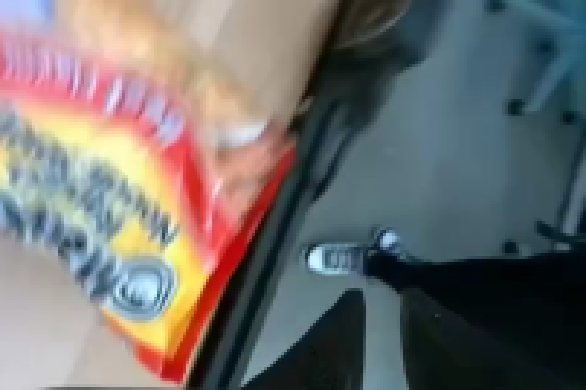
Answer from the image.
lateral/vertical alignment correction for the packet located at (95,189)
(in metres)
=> 0.089 left / 0.023 up
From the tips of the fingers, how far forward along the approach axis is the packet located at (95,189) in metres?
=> 0.032
